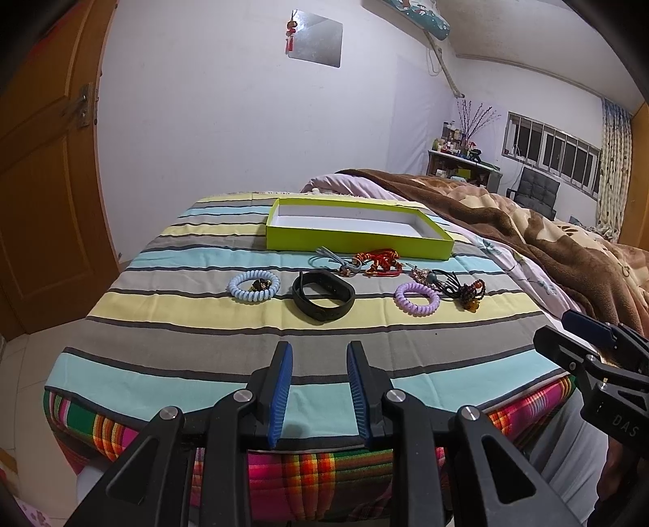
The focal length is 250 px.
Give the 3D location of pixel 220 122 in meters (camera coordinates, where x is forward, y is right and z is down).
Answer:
(1.049, -0.538, -0.856)

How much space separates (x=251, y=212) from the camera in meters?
0.46

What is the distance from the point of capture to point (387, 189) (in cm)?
81.4

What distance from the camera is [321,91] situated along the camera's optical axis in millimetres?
1250

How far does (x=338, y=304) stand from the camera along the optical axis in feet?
0.81

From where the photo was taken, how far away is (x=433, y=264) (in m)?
0.34

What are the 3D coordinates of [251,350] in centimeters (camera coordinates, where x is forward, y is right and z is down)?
(18.8, -5.6, 5.4)

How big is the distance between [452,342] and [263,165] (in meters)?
1.43

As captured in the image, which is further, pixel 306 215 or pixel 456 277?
pixel 306 215

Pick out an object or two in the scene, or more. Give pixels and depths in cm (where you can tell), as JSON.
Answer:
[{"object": "wooden door", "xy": [45, 183]}, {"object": "striped cloth", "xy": [203, 349], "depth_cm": 18.2}, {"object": "black wristband", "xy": [323, 300]}, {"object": "purple coil hair tie", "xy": [418, 298]}, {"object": "empty lime-green box", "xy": [357, 239], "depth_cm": 32.9}, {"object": "red knotted ornament", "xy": [379, 263], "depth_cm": 31.6}]

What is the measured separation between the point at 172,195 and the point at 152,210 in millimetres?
138

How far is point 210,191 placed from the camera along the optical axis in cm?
122.9

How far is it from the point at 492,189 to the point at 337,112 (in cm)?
170.6

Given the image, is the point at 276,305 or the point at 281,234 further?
the point at 281,234

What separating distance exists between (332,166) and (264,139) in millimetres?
556

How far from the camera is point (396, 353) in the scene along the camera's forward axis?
196mm

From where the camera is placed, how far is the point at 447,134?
7.057 ft

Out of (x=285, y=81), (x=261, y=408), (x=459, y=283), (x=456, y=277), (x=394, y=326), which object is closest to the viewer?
(x=261, y=408)
